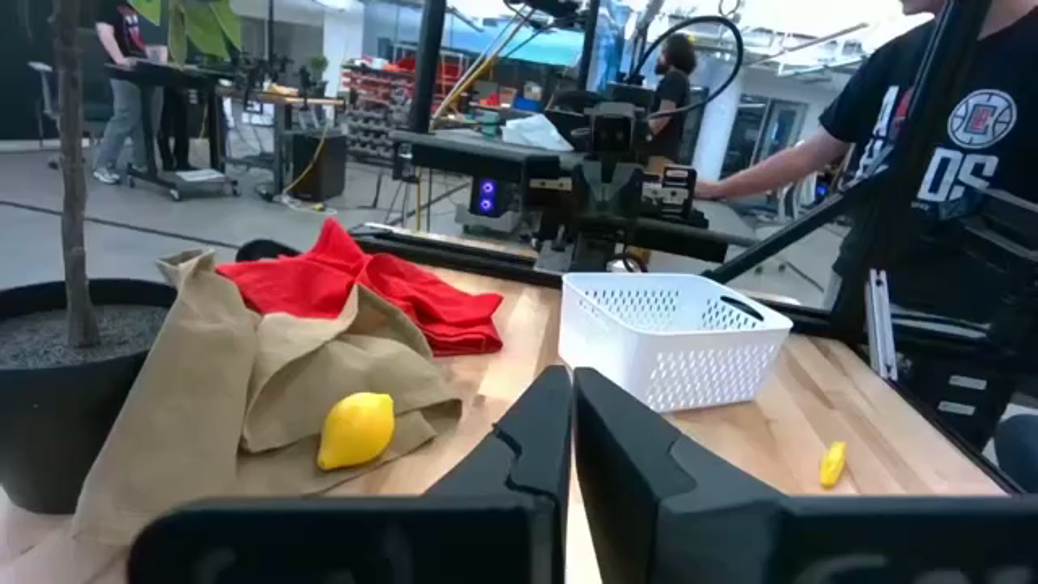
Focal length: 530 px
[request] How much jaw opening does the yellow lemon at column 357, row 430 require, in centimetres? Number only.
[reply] 4.4
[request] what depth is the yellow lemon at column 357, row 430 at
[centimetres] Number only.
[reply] 32.5
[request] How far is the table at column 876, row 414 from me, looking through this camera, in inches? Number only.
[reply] 19.9
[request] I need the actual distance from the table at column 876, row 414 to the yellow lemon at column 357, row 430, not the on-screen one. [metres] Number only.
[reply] 0.483
